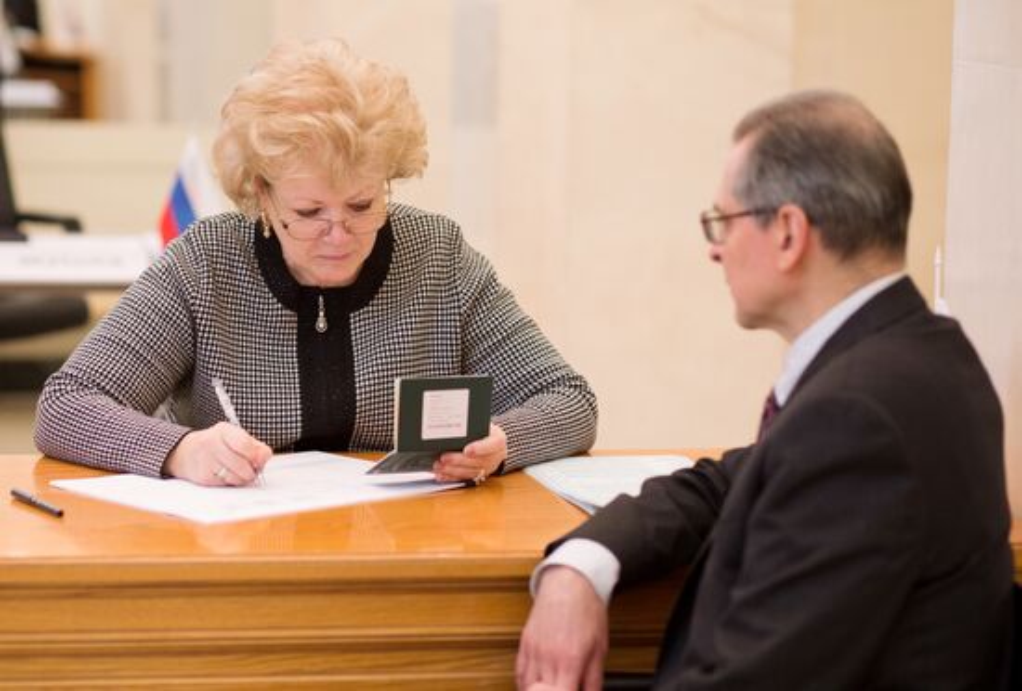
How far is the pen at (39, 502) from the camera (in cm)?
256.8
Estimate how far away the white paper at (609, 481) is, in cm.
288.3
